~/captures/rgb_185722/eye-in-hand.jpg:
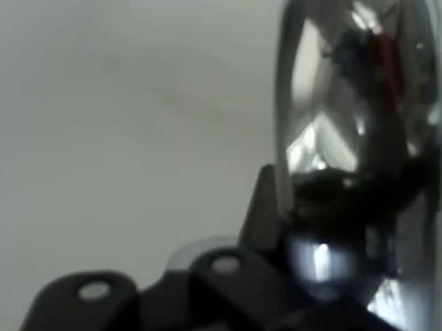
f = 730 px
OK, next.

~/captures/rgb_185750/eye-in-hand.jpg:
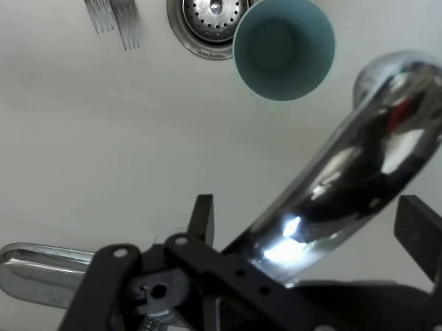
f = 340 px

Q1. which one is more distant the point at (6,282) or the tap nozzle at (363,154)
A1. point at (6,282)

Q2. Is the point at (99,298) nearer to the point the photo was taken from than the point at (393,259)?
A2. yes

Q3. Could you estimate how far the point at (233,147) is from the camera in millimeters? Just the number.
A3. 472

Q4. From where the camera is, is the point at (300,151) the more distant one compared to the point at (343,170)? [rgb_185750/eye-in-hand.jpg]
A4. yes

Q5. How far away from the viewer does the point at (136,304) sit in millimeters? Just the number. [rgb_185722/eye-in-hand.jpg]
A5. 113

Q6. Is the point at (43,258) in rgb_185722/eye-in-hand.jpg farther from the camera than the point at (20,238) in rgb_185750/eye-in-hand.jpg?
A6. yes

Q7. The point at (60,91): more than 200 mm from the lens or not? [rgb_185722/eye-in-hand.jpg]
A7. yes

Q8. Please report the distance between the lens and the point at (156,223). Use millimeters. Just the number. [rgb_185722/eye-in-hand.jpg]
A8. 482

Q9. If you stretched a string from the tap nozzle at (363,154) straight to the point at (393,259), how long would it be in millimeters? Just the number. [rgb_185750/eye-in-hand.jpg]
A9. 391

